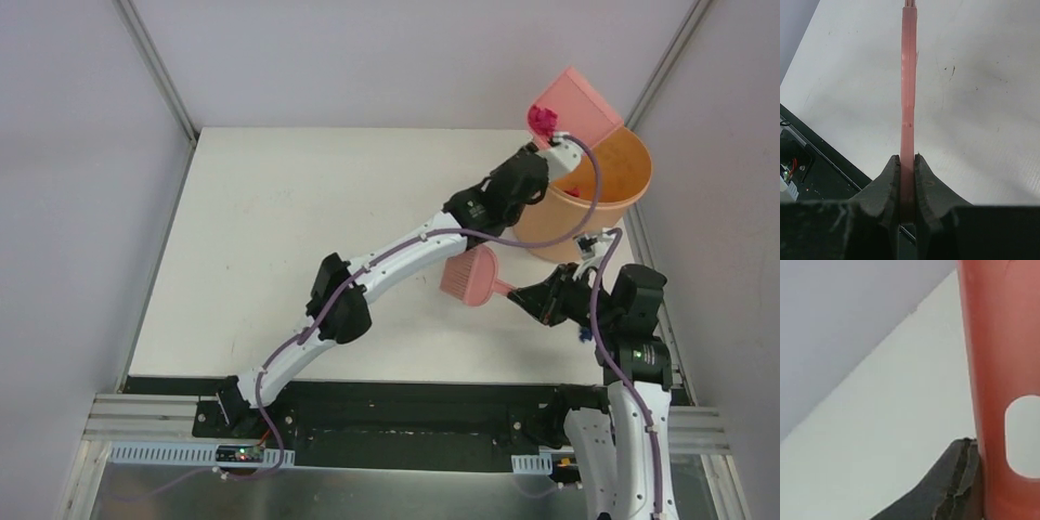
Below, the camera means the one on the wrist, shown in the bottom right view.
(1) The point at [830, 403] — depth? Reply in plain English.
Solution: The depth is 60.5cm.
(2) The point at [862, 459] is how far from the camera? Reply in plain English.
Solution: Roughly 55.0cm.
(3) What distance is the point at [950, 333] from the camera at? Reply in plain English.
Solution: Its depth is about 52.7cm.
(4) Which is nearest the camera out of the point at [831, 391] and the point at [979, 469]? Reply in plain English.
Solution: The point at [979, 469] is nearer the lens.
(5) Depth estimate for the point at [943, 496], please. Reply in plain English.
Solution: Around 10.4cm.
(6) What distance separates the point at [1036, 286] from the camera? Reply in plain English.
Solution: I'd estimate 11.3cm.
